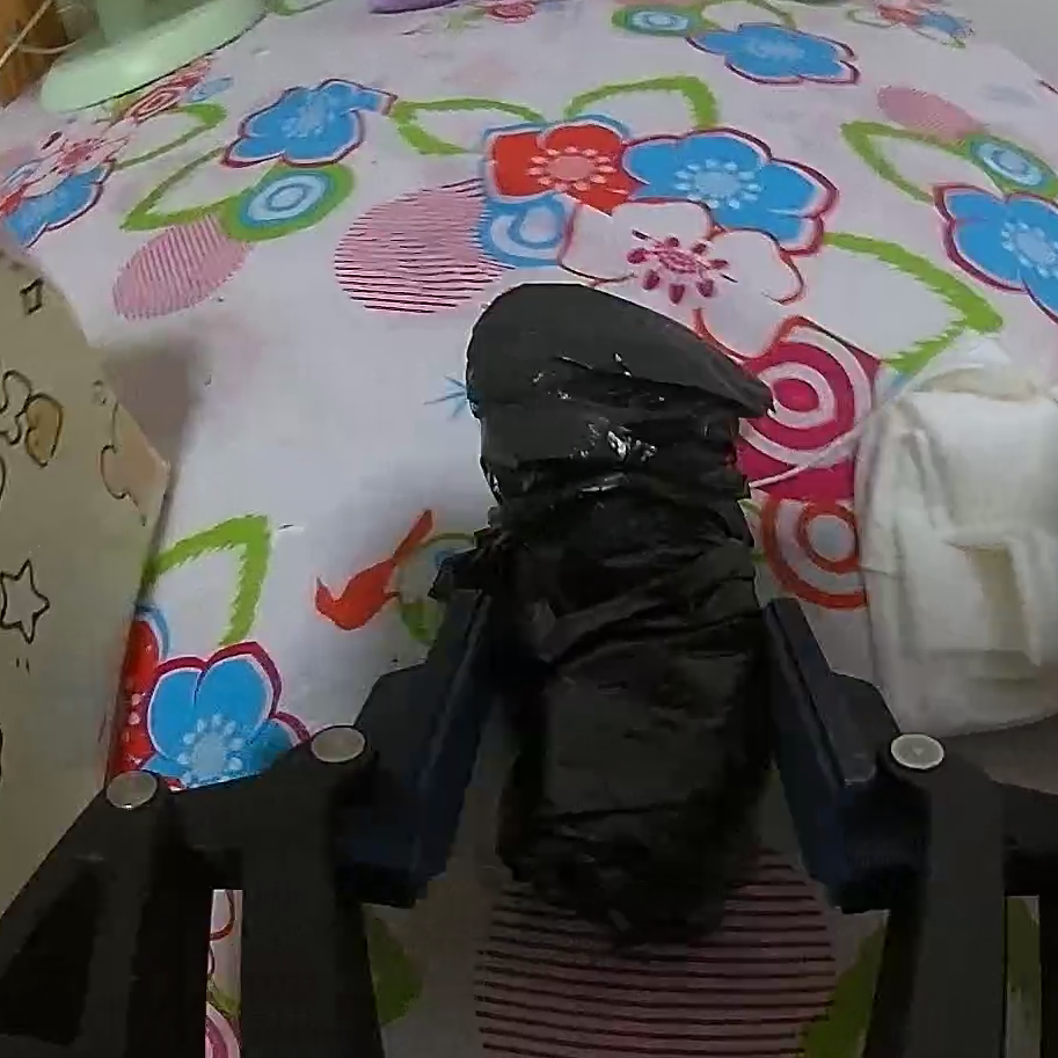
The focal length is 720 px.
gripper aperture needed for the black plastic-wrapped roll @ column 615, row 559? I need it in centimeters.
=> roughly 4.2 centimeters
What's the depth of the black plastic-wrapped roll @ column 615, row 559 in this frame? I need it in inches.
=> roughly 4.2 inches
